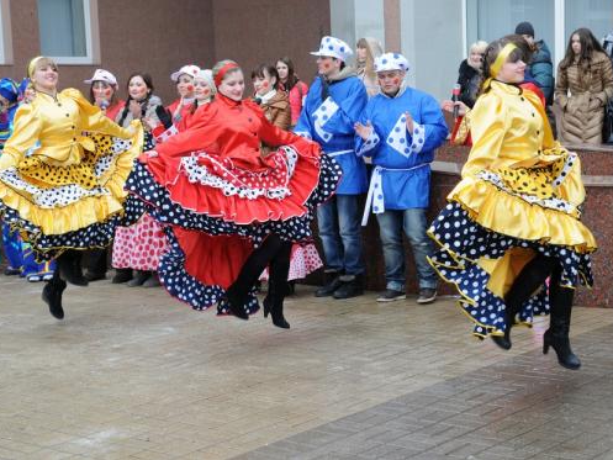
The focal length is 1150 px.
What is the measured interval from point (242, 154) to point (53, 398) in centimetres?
234

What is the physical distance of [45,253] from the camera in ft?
30.2

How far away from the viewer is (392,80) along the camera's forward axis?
963 cm

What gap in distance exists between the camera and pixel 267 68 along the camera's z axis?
1155 cm

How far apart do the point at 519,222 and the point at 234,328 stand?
3.01 m

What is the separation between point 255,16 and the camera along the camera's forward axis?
58.4 ft

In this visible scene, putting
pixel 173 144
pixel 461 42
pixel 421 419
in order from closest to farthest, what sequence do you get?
1. pixel 421 419
2. pixel 173 144
3. pixel 461 42

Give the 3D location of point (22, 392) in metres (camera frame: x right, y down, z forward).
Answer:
(-1.76, 1.01, 7.11)

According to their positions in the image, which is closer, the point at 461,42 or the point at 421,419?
the point at 421,419

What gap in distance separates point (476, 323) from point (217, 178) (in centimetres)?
224

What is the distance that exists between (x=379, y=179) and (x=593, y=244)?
3.30 meters

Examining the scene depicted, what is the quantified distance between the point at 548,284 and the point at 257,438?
92.9 inches

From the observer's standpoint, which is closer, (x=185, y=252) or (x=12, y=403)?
(x=12, y=403)

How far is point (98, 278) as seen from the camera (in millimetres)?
11895

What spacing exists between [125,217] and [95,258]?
8.12ft

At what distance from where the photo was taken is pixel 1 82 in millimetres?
12441

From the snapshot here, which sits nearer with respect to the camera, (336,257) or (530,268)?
(530,268)

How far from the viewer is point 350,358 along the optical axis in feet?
25.3

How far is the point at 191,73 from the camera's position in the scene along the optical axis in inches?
435

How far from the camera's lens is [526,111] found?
686 cm

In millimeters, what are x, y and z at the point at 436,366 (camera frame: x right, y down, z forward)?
(823, 871, 7343)

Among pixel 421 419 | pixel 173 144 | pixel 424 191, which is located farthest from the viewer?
pixel 424 191

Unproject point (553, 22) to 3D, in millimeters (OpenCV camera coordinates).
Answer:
(3307, -2779, 15518)
